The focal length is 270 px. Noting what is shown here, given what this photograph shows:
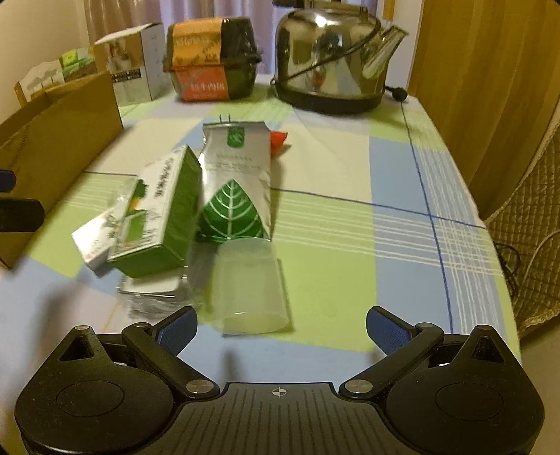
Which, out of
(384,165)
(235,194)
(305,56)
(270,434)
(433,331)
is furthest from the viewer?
(305,56)

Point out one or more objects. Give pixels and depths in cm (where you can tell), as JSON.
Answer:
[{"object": "open cardboard box", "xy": [55, 145], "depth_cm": 27.3}, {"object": "black-and-orange food container", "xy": [211, 61], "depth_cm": 41.0}, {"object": "clear plastic cup", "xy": [249, 286]}, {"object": "silver leaf-print pouch", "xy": [236, 185], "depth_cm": 25.8}, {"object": "white-gold carton", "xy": [135, 65], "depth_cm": 44.9}, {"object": "green-and-white spray box", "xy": [164, 214], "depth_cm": 17.9}]

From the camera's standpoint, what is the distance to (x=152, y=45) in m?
0.458

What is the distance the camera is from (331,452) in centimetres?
3.6

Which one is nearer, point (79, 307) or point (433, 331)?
point (433, 331)

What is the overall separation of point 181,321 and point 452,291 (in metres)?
0.236

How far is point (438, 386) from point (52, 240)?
38.5 centimetres

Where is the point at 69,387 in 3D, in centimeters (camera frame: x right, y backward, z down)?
(-5.2, -4.2, 3.8)

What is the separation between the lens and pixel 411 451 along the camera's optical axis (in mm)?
33

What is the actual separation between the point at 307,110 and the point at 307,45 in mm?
125

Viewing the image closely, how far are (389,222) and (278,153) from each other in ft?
0.570

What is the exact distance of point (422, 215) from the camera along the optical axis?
11.25 inches

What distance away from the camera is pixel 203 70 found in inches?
16.88

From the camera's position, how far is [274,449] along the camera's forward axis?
0.037 metres

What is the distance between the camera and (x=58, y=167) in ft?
0.957

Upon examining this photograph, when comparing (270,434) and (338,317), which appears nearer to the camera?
(270,434)

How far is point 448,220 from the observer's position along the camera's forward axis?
0.282 metres

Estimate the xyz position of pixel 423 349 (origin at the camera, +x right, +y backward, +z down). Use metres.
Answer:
(0.044, -0.069, 0.037)
